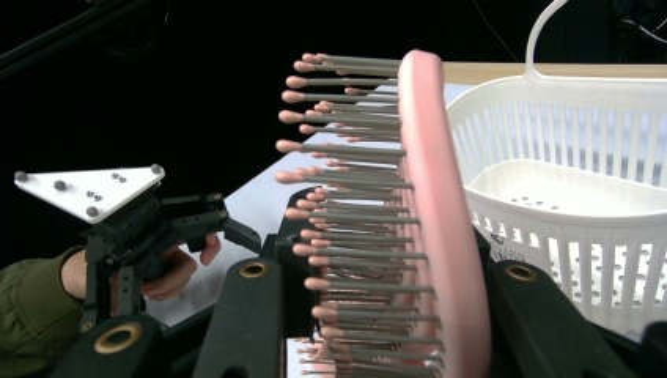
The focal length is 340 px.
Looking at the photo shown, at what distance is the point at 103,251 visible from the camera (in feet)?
0.88

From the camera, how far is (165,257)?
31.6cm

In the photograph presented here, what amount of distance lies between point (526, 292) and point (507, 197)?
0.763 ft

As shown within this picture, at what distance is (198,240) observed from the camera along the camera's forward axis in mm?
311

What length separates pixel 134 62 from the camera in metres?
0.84

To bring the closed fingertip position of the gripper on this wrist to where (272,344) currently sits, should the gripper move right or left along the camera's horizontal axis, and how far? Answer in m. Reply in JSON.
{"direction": "left", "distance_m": 0.018}

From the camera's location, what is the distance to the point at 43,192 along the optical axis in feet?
0.76

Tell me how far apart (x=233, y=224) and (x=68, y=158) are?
78.8 centimetres

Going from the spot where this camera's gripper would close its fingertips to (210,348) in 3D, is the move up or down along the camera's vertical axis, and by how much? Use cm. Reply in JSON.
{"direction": "down", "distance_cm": 1.8}

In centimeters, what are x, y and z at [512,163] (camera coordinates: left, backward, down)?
(-14.4, -27.4, -2.1)

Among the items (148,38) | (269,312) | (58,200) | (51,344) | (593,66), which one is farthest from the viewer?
(148,38)

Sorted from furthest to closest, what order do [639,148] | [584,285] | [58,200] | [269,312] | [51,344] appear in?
[51,344], [58,200], [639,148], [584,285], [269,312]

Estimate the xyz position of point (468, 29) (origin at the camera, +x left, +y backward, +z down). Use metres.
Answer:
(-0.501, -1.262, -0.592)

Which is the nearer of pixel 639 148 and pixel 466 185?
pixel 639 148

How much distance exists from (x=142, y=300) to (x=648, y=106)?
359 mm

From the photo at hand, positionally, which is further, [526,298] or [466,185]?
[466,185]

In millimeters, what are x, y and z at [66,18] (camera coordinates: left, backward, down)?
(588, -750, -377)

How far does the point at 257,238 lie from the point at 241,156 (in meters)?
0.79

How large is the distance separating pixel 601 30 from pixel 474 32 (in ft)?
1.27

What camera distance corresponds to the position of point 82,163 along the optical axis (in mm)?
866

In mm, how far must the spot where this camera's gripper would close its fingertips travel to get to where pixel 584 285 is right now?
132

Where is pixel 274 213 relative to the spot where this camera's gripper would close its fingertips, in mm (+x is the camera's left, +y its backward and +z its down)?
(82, -319, 25)

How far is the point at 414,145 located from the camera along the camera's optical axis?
6.7 cm

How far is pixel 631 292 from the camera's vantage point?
0.16 meters

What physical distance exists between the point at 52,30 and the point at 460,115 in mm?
897

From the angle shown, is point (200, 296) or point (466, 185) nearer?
point (466, 185)

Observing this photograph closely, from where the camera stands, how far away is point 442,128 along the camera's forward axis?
0.222 feet
